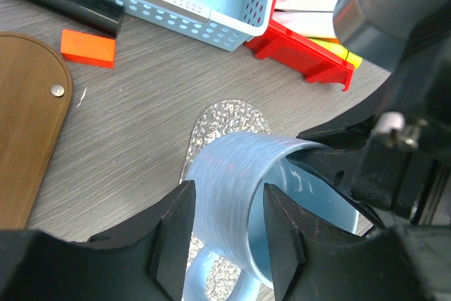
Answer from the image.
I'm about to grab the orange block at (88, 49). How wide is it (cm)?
about 3.2 centimeters

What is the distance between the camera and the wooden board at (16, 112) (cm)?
about 25.8 centimeters

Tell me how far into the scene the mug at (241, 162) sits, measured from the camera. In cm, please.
about 16.4 centimeters

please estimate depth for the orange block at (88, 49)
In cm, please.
about 28.5 centimeters

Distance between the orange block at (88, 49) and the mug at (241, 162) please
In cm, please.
about 23.0 centimeters

